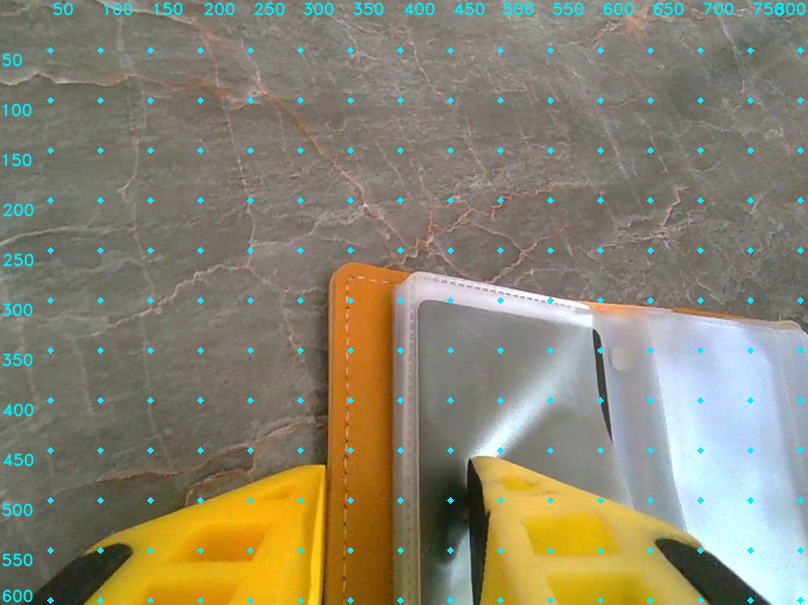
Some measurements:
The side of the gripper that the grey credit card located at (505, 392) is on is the right.
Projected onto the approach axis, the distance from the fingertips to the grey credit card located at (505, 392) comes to 0.8 inches.
